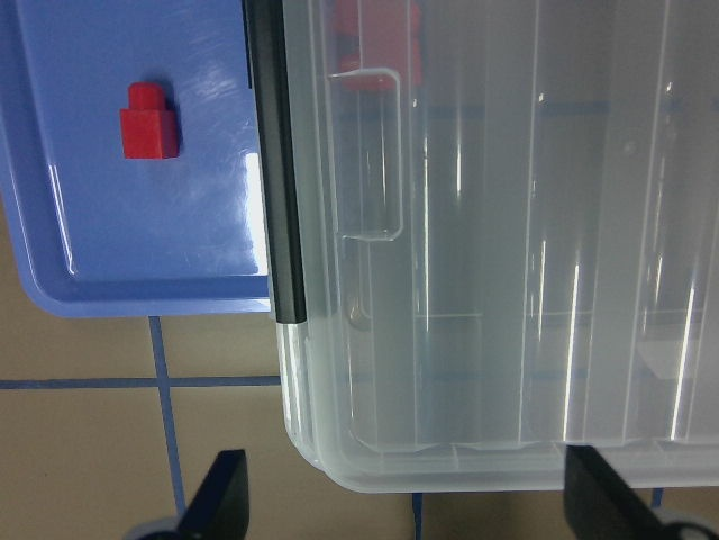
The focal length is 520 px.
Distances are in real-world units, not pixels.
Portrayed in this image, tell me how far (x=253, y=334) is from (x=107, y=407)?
165 millimetres

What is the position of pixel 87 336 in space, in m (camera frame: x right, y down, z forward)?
(-0.254, 0.060, 0.480)

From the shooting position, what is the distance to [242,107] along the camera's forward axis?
422 millimetres

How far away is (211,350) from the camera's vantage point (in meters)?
0.482

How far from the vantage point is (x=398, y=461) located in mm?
318

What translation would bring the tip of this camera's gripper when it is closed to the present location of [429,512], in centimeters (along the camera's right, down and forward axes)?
(5.6, 18.7, 37.0)

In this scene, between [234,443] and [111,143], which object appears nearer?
[111,143]

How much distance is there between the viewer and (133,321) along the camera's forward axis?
0.475 m

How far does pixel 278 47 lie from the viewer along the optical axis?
0.246 m

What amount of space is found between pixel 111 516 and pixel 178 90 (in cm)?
43.0

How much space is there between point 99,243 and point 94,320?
7.3cm

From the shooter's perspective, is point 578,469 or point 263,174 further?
point 263,174

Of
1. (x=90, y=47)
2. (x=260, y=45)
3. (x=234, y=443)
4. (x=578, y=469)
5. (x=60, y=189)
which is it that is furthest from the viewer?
(x=234, y=443)

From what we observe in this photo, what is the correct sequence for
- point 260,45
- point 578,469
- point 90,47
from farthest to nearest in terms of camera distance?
point 90,47, point 260,45, point 578,469

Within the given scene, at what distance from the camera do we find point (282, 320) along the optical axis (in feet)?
0.914

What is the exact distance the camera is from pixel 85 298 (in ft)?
1.463

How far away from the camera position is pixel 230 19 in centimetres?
40.4

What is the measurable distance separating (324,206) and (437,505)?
383 mm

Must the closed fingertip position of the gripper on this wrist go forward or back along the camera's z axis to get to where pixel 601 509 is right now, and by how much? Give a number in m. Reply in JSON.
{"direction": "back", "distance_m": 0.038}

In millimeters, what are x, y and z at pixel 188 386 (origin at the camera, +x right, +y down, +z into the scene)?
(-165, 108, 494)

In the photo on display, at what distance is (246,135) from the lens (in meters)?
0.427

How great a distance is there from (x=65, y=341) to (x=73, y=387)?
1.88 inches

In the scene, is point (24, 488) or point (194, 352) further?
point (24, 488)

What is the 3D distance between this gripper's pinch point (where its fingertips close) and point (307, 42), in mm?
195

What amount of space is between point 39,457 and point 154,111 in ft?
1.210

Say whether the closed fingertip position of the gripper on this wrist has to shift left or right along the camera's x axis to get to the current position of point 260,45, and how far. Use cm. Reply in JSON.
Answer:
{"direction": "left", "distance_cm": 6.0}

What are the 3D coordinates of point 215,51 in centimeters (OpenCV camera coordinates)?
(-11.6, -17.4, 41.1)
